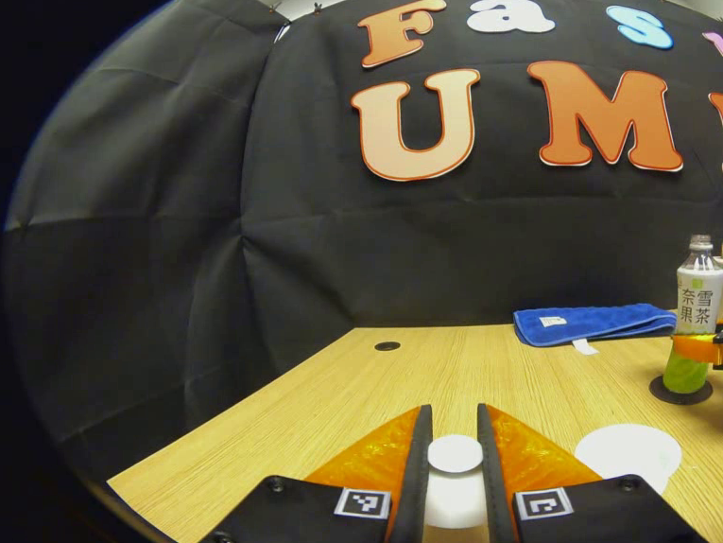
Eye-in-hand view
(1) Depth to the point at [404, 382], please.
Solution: About 0.46 m.
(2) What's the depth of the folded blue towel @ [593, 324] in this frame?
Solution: Estimated at 0.47 m.
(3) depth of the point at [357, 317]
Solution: It's about 0.78 m away.
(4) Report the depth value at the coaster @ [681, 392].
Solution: Looks like 0.19 m.
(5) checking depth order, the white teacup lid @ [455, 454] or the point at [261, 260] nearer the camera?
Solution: The white teacup lid @ [455, 454] is closest.
